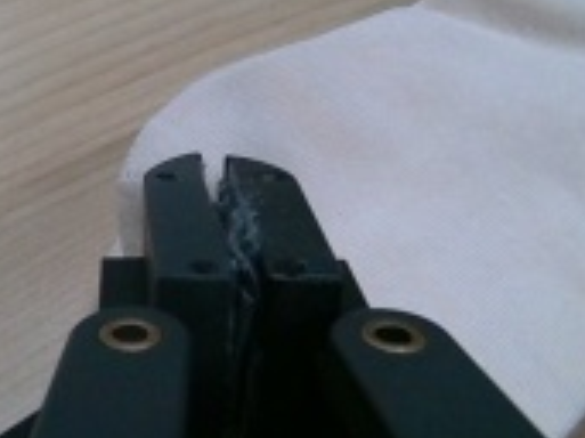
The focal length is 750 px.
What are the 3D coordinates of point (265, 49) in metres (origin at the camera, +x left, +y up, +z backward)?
(0.008, 0.048, -0.212)

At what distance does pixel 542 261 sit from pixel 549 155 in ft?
0.086

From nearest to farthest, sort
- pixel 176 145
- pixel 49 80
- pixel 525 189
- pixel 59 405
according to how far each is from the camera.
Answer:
pixel 59 405 < pixel 176 145 < pixel 525 189 < pixel 49 80

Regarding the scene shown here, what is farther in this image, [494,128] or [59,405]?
[494,128]

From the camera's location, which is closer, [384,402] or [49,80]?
[384,402]

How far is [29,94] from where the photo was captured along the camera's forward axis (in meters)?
0.178

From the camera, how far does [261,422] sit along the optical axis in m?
0.085

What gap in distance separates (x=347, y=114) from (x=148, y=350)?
8.6cm

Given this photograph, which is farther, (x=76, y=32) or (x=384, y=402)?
(x=76, y=32)

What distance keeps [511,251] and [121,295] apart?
0.256ft

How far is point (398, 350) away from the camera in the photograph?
0.249 feet

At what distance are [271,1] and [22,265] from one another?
0.386 ft

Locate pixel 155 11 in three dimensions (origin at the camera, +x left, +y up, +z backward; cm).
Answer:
(3.9, 5.9, -20.9)

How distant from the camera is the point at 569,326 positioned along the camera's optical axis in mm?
133

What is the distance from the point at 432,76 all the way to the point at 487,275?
4.8 cm

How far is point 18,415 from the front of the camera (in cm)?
13.2

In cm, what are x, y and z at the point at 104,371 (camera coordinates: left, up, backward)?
(1.8, -1.4, -6.8)

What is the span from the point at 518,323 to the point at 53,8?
0.145 meters

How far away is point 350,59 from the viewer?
0.157m

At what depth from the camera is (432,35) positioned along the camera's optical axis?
172 mm

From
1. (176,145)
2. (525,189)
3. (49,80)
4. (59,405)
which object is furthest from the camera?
(49,80)

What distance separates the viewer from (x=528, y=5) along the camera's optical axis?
17.9cm

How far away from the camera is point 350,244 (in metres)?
0.129
